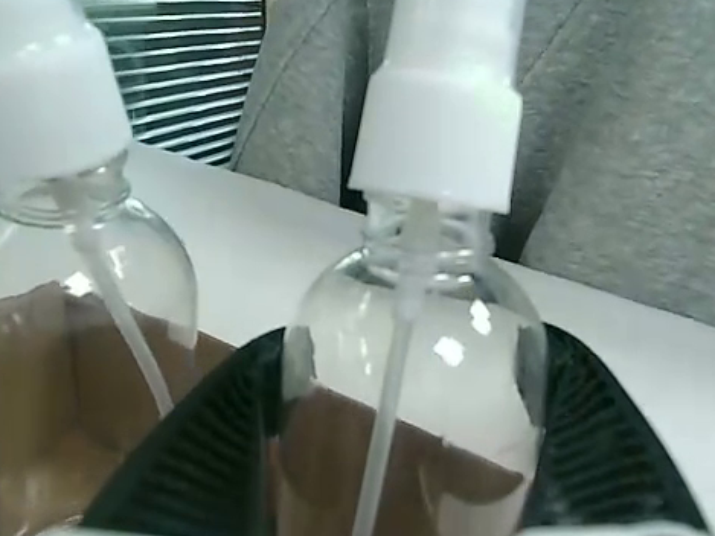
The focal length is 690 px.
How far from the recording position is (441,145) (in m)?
0.095

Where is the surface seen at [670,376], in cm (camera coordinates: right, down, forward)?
(12.3, 4.3, 26.5)

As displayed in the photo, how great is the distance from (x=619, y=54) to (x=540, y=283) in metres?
0.108

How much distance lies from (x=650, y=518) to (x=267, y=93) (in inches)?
13.12

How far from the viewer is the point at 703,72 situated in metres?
0.257

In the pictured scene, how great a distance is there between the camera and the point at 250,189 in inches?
14.59

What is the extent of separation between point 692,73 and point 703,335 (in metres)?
0.111

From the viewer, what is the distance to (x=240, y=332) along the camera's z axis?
0.852 ft

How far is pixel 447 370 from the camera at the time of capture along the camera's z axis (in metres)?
0.107

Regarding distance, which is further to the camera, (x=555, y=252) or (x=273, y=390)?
(x=555, y=252)

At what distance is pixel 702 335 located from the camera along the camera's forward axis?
0.945ft

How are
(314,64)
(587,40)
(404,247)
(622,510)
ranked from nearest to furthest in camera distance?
(622,510) < (404,247) < (587,40) < (314,64)

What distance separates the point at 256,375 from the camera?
0.379 feet

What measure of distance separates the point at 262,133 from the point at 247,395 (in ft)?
0.969

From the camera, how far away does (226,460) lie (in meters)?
0.098

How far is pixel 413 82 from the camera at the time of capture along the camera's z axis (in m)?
0.095

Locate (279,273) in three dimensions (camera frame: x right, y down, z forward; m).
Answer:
(-0.033, 0.002, 0.300)

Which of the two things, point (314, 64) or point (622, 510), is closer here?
point (622, 510)

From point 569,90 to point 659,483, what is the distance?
23.9cm

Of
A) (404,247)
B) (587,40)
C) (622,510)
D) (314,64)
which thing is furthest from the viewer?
(314,64)

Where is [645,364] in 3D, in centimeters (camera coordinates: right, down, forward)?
(11.6, 3.9, 27.0)

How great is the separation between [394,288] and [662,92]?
0.699ft
